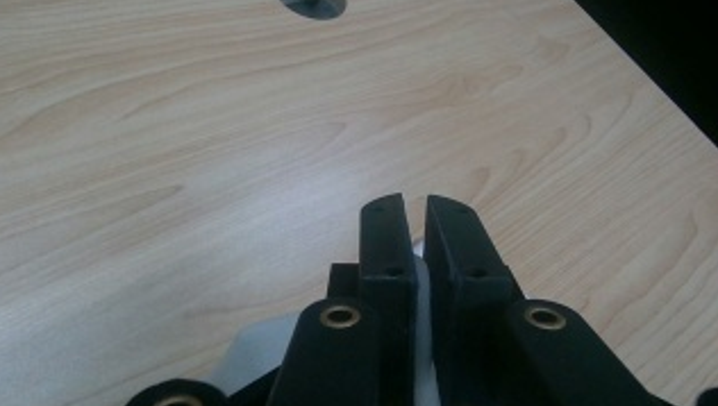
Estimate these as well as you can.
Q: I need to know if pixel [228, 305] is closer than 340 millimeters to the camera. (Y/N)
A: Y
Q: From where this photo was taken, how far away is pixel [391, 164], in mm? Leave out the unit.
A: 280
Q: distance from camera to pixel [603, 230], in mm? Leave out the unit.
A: 307
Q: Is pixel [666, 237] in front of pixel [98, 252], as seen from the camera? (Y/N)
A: N
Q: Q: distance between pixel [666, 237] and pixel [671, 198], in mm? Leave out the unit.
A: 38
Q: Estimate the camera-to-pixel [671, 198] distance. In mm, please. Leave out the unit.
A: 344
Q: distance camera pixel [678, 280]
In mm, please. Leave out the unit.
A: 305
